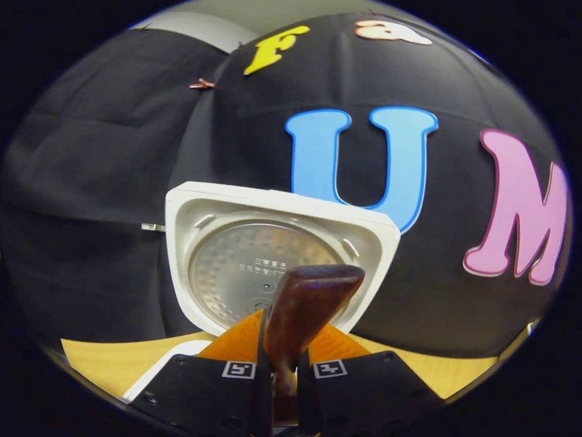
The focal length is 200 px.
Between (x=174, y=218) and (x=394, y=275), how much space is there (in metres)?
0.390

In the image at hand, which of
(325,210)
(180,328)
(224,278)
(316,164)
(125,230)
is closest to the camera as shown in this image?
(325,210)

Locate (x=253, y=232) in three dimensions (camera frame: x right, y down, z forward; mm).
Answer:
(-34, 15, 177)

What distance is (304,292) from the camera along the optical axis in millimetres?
64

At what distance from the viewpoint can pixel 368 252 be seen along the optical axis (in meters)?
0.175

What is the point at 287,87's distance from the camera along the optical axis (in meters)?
0.415

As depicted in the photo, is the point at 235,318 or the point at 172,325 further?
the point at 172,325

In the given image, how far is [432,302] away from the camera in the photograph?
0.297 metres

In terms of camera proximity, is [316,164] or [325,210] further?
[316,164]

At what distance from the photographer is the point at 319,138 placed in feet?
1.255

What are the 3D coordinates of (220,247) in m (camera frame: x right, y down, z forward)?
(-0.069, 0.033, 0.184)

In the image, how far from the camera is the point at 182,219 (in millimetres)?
166

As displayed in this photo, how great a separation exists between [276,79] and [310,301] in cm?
61.9

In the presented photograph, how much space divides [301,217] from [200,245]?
105mm

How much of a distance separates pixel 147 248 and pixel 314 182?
690 mm

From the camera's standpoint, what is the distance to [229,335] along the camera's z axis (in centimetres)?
9.1

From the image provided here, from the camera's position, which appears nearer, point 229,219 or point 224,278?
point 229,219

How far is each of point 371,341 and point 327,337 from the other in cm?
49.0

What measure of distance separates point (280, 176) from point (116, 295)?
2.688 feet

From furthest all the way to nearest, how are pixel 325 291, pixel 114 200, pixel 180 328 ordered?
pixel 180 328, pixel 114 200, pixel 325 291

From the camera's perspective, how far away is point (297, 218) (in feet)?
0.555

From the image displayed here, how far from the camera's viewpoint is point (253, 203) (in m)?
0.159

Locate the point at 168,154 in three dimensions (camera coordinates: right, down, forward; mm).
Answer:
(-474, -294, 631)
